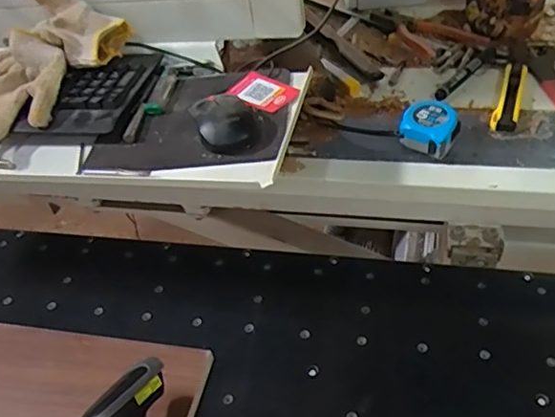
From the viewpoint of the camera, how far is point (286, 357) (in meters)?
0.662

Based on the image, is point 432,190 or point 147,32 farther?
point 147,32

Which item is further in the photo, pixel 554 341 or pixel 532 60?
pixel 532 60

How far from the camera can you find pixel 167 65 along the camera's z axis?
724mm

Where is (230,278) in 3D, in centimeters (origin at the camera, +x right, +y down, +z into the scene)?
(-6.4, 9.7, 76.1)

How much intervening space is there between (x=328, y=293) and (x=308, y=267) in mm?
50

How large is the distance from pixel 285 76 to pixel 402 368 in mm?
378

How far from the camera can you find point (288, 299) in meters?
0.726

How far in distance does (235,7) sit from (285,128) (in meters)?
0.195

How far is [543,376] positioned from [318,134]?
1.300ft

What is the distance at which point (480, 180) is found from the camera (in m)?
0.639

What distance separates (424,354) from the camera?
63.8cm

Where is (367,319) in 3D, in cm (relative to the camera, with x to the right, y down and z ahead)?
(11.2, 13.9, 68.2)

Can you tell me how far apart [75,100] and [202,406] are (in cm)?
38.5

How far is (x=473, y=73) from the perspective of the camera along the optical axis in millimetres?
784

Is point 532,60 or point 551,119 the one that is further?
point 532,60

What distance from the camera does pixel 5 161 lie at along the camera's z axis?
0.661 m

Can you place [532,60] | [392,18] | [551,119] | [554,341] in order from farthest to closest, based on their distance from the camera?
[392,18]
[532,60]
[551,119]
[554,341]

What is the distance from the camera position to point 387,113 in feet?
2.479

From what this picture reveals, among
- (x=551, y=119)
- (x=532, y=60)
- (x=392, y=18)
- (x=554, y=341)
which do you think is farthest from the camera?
(x=392, y=18)

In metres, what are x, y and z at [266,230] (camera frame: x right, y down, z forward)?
(-0.028, 0.055, 1.343)

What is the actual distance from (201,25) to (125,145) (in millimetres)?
208

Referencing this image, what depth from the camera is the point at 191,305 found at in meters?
0.733
